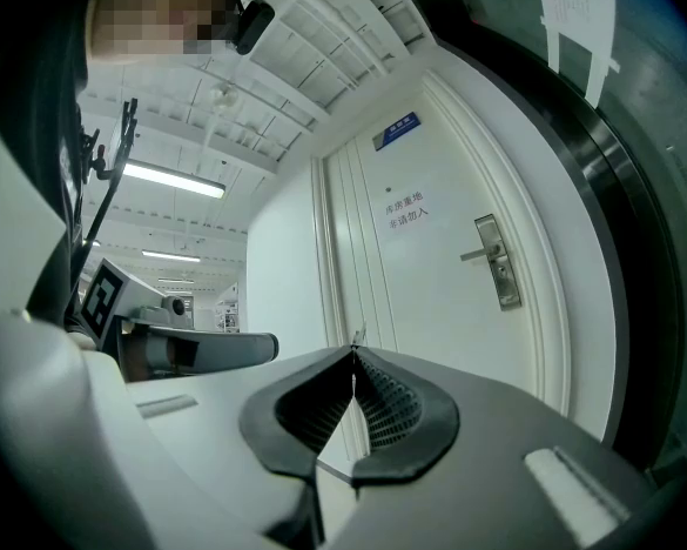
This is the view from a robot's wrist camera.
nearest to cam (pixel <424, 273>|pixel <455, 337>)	pixel <455, 337>
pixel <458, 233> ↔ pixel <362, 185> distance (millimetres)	597
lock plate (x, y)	<494, 262>
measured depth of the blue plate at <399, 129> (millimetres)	770
